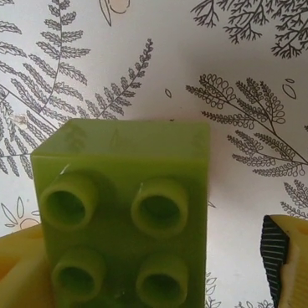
[request] what's the side-to-side gap from the fingers to the lime brick at 120,182
(in centimetres)
[reply] Taken left-right from the claw, the lime brick at 120,182 is located 1.0 cm to the left.
[request] Up-down offset from the TCP line to the lime brick at 120,182, per the wrist camera? (in centimetres)
[reply] The vertical component of the lime brick at 120,182's offset from the gripper axis, in the wrist image, is 3.2 cm up.
